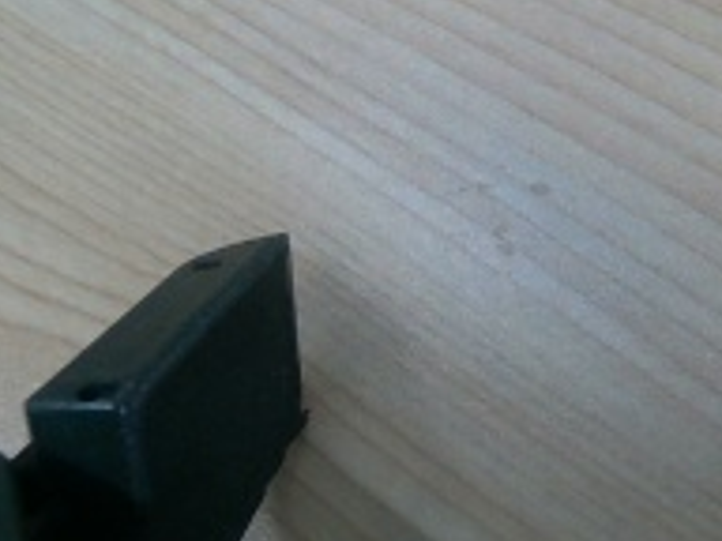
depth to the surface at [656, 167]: 11.3 cm
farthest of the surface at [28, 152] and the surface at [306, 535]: The surface at [28, 152]
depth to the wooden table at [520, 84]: 12.4 cm
